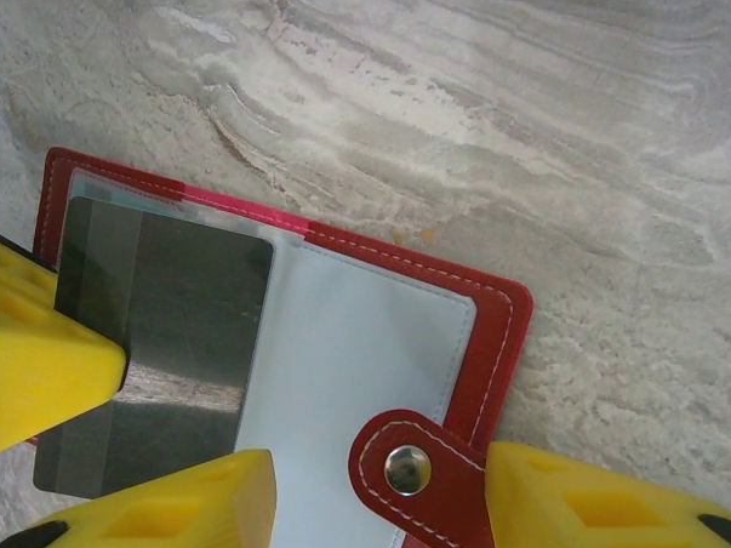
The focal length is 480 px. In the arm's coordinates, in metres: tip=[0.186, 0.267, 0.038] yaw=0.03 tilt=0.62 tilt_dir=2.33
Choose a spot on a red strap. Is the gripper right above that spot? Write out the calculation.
Red strap: at (444, 515)
Spot straight below the gripper: (397, 454)
Error right in the picture ≈ 0.009 m
Error up in the picture ≈ -0.013 m
Picture right, in the arm's axes = (cos(yaw), sin(yaw)) = (cos(0.03), sin(0.03)) = (1.000, 0.030)
Picture up, in the arm's axes = (-sin(yaw), cos(yaw)) = (-0.030, 1.000)
Move = error right * picture right + error up * picture up = 0.009 * (1.000, 0.030) + (-0.013) * (-0.030, 1.000) = (0.009, -0.013) m
Goal = tip + move = (0.186, 0.267) + (0.009, -0.013) = (0.195, 0.254) m
Distance to move = sqrt(0.009^2 + (-0.013)^2) = 0.016 m
Lined up (within 0.02 m)? 0.016 < 0.02, so yes
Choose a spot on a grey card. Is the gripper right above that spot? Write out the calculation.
Grey card: at (170, 287)
Spot straight below the gripper: (397, 454)
Error right in the picture ≈ -0.065 m
Error up in the picture ≈ 0.037 m
Picture right, in the arm's axes = (cos(yaw), sin(yaw)) = (cos(0.03), sin(0.03)) = (1.000, 0.030)
Picture up, in the arm's axes = (-sin(yaw), cos(yaw)) = (-0.030, 1.000)
Move = error right * picture right + error up * picture up = -0.065 * (1.000, 0.030) + 0.037 * (-0.030, 1.000) = (-0.066, 0.035) m
Goal = tip + move = (0.186, 0.267) + (-0.066, 0.035) = (0.120, 0.302) m
Distance to move = sqrt((-0.066)^2 + 0.035^2) = 0.075 m
Lined up (within 0.02 m)? 0.075 >= 0.02, so no
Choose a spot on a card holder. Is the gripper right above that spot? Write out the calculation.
Card holder: at (375, 327)
Spot straight below the gripper: (397, 454)
Error right in the picture ≈ -0.011 m
Error up in the picture ≈ 0.025 m
Picture right, in the arm's axes = (cos(yaw), sin(yaw)) = (cos(0.03), sin(0.03)) = (1.000, 0.030)
Picture up, in the arm's axes = (-sin(yaw), cos(yaw)) = (-0.030, 1.000)
Move = error right * picture right + error up * picture up = -0.011 * (1.000, 0.030) + 0.025 * (-0.030, 1.000) = (-0.012, 0.025) m
Goal = tip + move = (0.186, 0.267) + (-0.012, 0.025) = (0.174, 0.292) m
Distance to move = sqrt((-0.012)^2 + 0.025^2) = 0.028 m
Lined up (within 0.02 m)? 0.028 >= 0.02, so no
